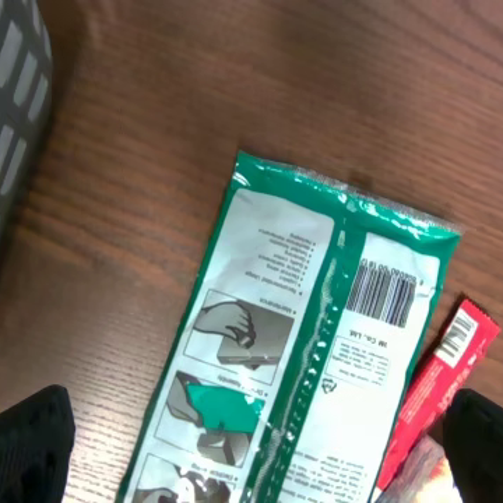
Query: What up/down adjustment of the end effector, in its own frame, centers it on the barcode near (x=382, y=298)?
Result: The TCP, moving up or down in the end effector's frame to center on the barcode near (x=382, y=298), needs to go 2.6 inches down.
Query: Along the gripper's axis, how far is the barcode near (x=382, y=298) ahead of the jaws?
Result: Along the tool axis, the barcode near (x=382, y=298) sits beyond the tool tip by 5.9 inches.
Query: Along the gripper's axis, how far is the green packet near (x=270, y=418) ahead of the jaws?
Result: Along the tool axis, the green packet near (x=270, y=418) sits beyond the tool tip by 4.4 inches.
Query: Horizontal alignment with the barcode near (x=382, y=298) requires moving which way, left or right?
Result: To grasp the barcode near (x=382, y=298), the jaws have to slide right.
